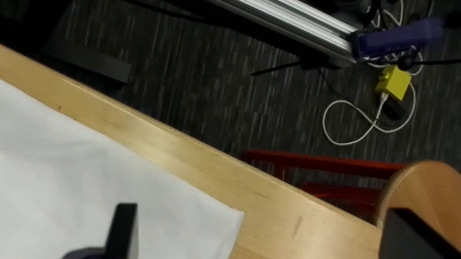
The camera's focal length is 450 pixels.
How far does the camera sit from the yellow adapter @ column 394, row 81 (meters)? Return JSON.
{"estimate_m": 1.859}
